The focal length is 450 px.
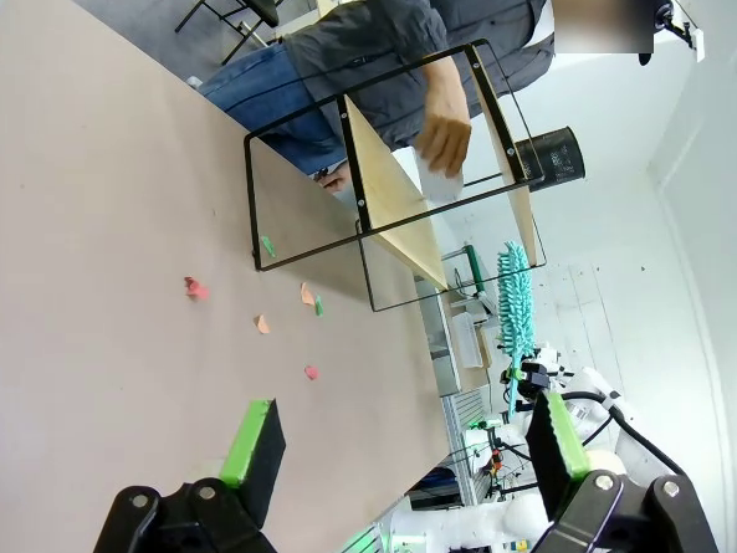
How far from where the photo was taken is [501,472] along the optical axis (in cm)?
245.5

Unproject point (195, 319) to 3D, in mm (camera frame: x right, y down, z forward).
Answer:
(-172, 43, 426)

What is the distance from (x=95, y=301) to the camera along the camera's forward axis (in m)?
0.315

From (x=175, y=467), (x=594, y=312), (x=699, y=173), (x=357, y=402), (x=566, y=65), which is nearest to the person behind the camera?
(x=175, y=467)

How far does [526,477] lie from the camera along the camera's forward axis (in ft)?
8.346

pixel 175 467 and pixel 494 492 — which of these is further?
pixel 494 492

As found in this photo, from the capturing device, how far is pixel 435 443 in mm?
1081

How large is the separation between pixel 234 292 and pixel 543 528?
2.635 ft

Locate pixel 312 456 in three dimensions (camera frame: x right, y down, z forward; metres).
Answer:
(-0.072, 0.233, 0.549)

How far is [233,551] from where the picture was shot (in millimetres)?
78

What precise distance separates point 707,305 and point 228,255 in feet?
12.084

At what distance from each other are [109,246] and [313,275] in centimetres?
39.2

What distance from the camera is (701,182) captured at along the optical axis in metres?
2.459

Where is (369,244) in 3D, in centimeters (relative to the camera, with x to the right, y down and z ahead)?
(0.3, -7.3, 102.1)

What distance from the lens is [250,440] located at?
11.8cm

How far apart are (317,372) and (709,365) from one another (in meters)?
3.635

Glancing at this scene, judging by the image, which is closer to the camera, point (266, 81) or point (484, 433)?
point (266, 81)

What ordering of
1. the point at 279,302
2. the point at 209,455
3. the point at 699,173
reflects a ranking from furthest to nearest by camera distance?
1. the point at 699,173
2. the point at 279,302
3. the point at 209,455

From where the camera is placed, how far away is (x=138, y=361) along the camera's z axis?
34.1cm

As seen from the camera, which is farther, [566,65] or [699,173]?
[699,173]

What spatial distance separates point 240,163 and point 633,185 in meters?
3.722

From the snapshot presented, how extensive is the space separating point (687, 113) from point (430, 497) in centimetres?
286.2

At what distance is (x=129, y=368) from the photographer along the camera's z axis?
1.082ft
